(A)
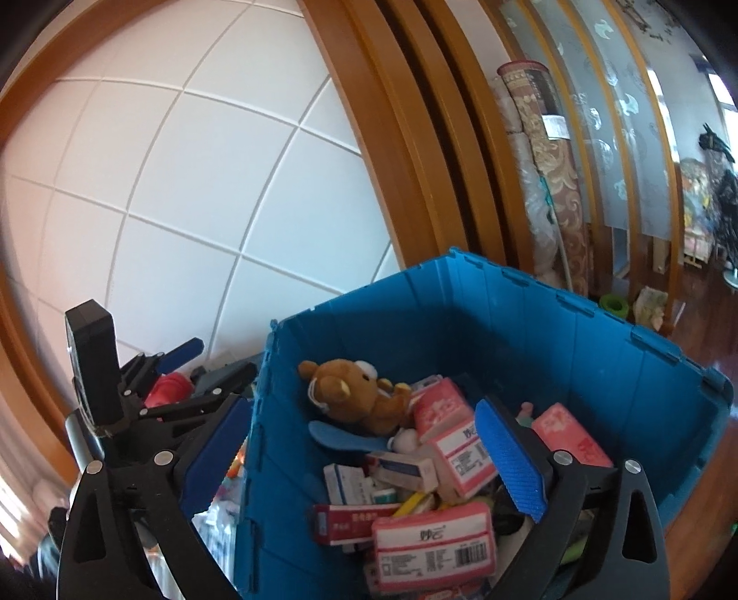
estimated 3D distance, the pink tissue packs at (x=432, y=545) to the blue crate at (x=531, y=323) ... 30.9 centimetres
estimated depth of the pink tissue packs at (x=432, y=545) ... 18.8 centimetres
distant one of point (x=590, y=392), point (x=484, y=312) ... Point (x=484, y=312)
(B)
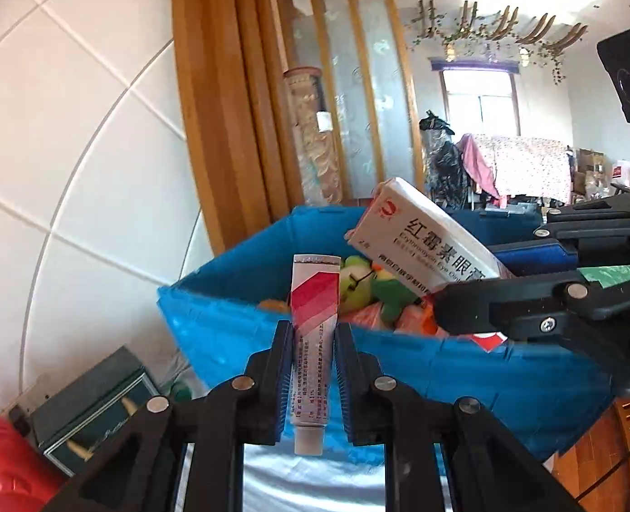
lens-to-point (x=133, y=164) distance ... 56.5 centimetres
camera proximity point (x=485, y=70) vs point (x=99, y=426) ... Point (x=99, y=426)
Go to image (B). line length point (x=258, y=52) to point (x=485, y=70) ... 342.6 centimetres
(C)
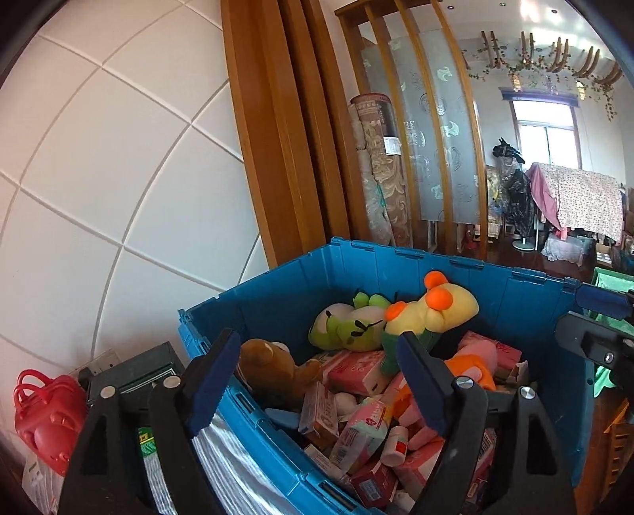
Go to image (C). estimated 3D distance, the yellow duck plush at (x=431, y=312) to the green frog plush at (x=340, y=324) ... 17.8 centimetres
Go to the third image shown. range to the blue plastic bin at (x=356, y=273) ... 53.6 centimetres
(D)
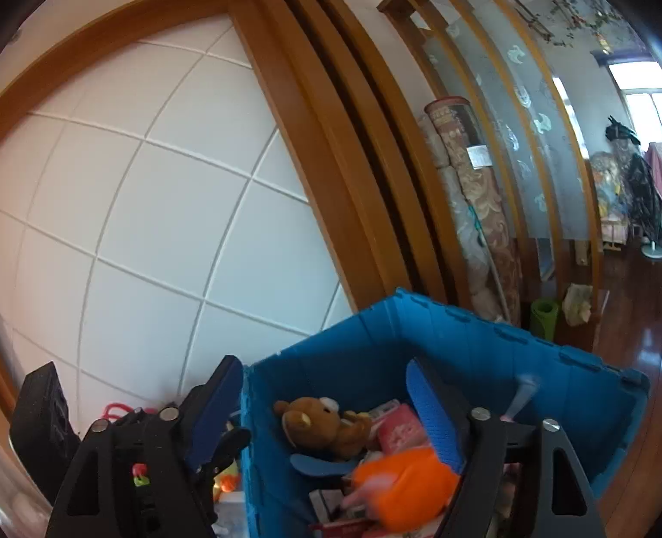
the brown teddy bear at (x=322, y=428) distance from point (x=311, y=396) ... 14.6 centimetres
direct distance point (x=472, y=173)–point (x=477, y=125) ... 24.2 centimetres
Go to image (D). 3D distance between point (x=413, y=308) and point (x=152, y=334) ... 77.7 centimetres
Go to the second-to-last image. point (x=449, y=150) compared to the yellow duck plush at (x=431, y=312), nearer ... The yellow duck plush at (x=431, y=312)
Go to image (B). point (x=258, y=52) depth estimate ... 75.4 centimetres
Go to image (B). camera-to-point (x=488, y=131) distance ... 302.6 centimetres
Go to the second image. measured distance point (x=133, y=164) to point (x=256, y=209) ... 41.0 centimetres
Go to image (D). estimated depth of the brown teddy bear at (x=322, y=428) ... 41.7 centimetres
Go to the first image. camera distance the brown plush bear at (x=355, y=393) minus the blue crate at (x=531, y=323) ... 9.8 centimetres
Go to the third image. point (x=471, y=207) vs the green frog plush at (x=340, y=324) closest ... The green frog plush at (x=340, y=324)
